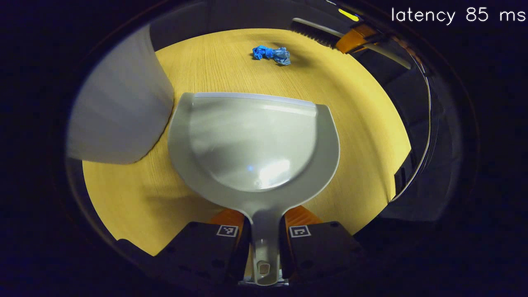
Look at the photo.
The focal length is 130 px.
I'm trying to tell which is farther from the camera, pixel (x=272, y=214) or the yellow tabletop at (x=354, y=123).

the yellow tabletop at (x=354, y=123)

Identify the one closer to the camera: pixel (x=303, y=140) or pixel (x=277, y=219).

pixel (x=277, y=219)

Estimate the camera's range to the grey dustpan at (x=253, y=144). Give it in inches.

about 6.0 inches

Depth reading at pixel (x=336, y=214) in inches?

about 6.7 inches

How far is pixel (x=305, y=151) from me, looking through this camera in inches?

about 6.3 inches

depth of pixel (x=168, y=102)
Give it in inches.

about 5.4 inches

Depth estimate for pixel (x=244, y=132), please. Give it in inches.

about 6.0 inches

